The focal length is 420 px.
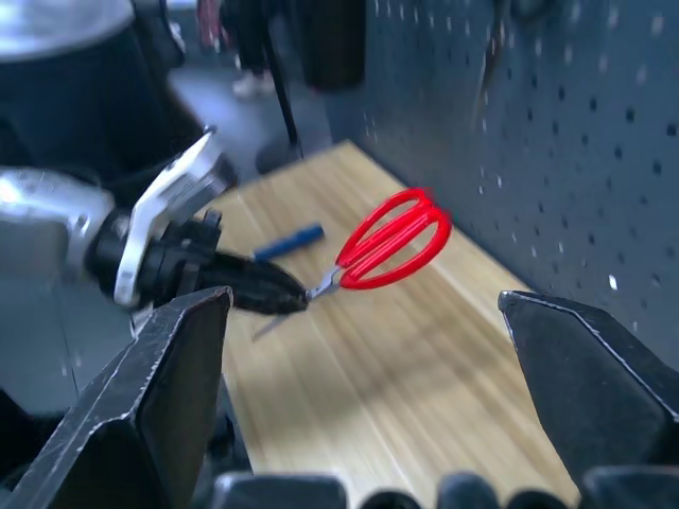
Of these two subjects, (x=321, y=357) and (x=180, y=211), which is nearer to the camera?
(x=180, y=211)

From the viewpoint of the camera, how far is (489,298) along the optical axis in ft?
1.24

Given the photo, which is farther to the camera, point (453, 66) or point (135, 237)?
point (453, 66)

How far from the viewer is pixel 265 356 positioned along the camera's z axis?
0.37 m

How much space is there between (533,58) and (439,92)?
0.13 meters

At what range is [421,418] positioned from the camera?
1.017 ft

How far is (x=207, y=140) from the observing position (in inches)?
10.84

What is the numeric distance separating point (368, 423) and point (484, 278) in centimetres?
17.5

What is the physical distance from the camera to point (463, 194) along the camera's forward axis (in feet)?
1.51

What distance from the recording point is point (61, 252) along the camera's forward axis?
0.27 metres

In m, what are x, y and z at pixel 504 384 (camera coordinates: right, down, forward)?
(0.130, 0.100, 0.318)

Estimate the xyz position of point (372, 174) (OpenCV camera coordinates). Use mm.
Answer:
(50, -105, 554)

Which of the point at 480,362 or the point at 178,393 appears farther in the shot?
the point at 480,362

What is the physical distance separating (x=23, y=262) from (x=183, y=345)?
10.21 inches

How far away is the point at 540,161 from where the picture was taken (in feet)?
1.10

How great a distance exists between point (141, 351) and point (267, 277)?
0.800ft

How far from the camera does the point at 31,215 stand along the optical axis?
10.03 inches

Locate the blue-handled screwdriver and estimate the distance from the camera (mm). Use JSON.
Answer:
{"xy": [289, 242], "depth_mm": 474}
